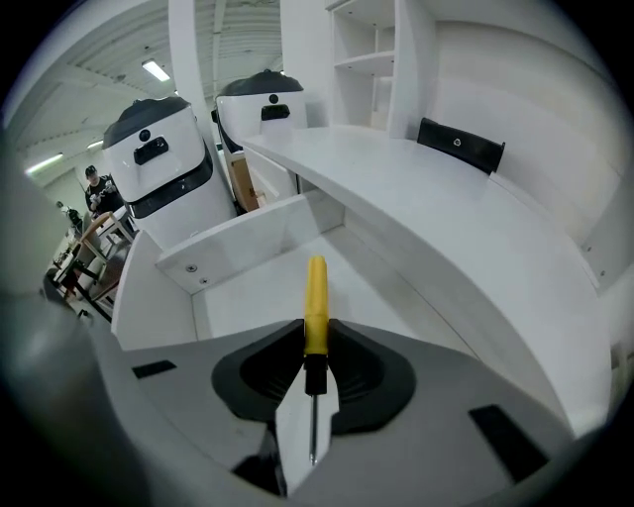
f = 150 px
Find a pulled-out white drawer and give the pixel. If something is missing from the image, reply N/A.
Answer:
x=233, y=243
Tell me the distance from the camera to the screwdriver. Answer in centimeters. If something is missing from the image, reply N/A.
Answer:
Roughly 12 cm
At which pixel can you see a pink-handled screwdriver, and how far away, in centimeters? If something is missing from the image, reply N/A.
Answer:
N/A
